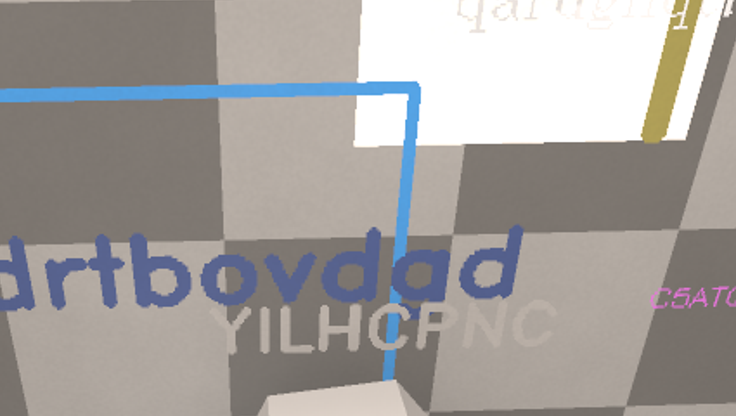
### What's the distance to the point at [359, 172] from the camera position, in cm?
Roughly 10 centimetres

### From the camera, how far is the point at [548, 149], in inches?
Roughly 4 inches

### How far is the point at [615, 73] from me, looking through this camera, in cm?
Roughly 10 centimetres

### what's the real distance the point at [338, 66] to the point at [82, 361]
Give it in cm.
Roughly 6 centimetres

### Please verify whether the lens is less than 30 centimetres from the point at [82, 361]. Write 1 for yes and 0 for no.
1

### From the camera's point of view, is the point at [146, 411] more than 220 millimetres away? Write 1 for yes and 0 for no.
0

